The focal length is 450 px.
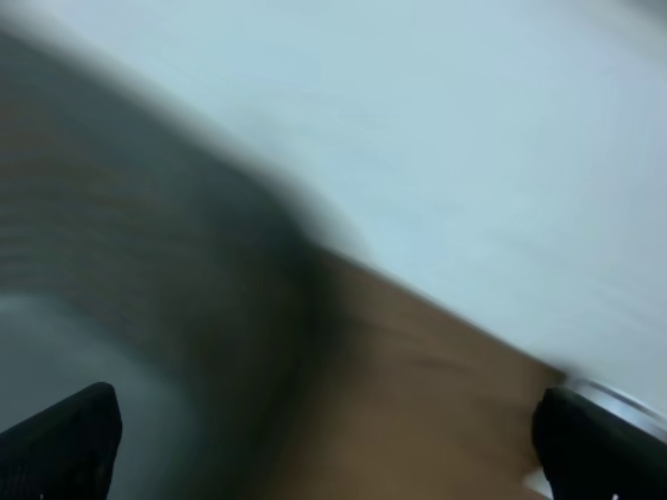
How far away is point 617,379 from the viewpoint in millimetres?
557

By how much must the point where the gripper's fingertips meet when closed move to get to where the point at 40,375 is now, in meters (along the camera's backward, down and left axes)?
(-0.265, 0.069, 0.236)

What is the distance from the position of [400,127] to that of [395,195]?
0.08m

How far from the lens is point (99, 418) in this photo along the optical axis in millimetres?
92

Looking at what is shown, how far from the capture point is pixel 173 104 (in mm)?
501

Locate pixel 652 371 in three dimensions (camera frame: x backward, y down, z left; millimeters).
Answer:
(-527, 141, -371)

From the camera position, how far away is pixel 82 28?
1.594 feet

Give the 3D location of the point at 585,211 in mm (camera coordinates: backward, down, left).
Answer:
(-429, -36, -238)

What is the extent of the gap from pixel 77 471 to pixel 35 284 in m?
0.35

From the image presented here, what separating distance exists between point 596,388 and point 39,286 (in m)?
0.61

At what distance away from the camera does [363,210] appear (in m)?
0.52

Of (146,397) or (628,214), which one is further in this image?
(628,214)

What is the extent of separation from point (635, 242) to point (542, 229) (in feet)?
0.27

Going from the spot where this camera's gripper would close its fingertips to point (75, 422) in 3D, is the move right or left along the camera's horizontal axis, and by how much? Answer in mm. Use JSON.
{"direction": "left", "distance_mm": 44}

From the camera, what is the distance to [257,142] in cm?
50.1

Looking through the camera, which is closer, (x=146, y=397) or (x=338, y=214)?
(x=146, y=397)

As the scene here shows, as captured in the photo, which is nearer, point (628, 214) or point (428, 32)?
point (428, 32)

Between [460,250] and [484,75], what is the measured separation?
0.20 meters

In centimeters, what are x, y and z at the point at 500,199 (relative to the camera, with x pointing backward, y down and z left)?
(-45.0, -5.0, -16.5)

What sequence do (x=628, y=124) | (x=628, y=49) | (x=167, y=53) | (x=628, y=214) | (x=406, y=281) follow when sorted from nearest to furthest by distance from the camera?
(x=628, y=49)
(x=628, y=124)
(x=628, y=214)
(x=167, y=53)
(x=406, y=281)

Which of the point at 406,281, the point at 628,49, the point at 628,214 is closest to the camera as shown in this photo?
the point at 628,49

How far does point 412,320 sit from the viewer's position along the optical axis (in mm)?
564

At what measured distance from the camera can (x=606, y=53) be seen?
340 mm

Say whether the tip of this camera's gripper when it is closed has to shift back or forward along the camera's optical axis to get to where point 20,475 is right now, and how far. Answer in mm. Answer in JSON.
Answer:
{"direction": "back", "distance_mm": 28}

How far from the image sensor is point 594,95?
362mm

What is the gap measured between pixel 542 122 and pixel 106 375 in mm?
432

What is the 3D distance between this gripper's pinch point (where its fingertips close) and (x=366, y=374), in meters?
0.42
